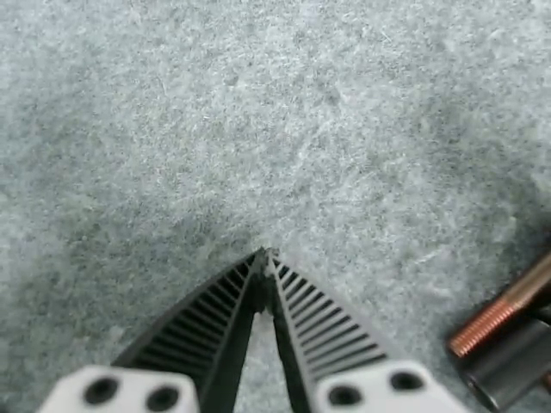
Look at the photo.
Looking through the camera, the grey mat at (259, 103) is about 19 cm away.
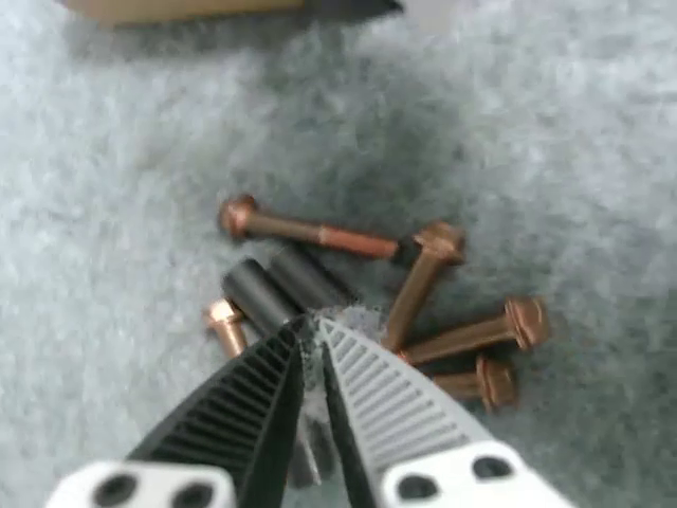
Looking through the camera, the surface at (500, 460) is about 8 cm away.
